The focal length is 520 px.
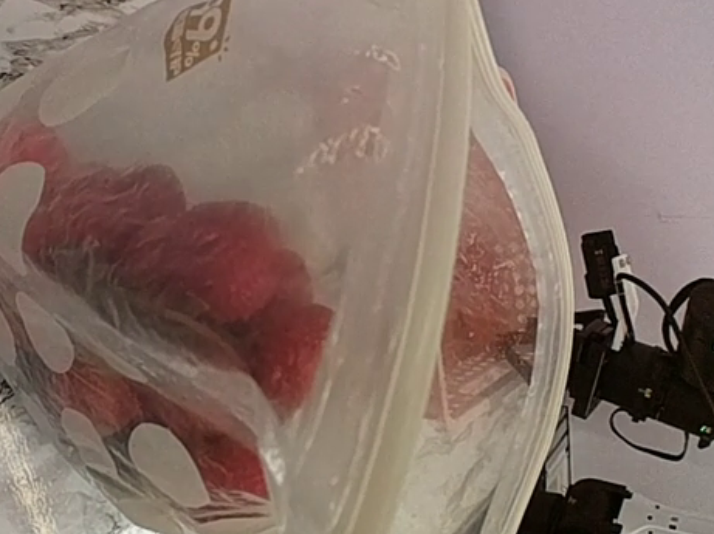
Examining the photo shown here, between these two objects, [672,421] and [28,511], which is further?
[672,421]

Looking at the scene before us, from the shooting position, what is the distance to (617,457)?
0.714 m

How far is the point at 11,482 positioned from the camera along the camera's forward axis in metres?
0.215

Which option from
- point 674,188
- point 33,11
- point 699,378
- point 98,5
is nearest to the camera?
point 33,11

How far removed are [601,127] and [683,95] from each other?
122mm

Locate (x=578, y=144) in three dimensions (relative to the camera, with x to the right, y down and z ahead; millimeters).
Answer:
(300, -168, 657)

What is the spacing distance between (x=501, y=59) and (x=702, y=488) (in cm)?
69.9

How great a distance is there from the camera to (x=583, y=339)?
1.273ft

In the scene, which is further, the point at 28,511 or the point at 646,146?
the point at 646,146

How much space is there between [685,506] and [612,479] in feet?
0.434

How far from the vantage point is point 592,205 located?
66.3 centimetres

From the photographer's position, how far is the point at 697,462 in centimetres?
62.5

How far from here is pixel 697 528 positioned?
447 millimetres

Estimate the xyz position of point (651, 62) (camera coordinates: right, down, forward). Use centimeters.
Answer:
(37.7, -26.5, 56.6)

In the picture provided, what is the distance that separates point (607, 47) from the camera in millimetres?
597

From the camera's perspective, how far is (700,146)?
21.72 inches

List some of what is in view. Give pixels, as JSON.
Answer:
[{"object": "thin whitish press-strip zipper", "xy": [422, 284]}]

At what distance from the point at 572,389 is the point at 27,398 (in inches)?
14.93
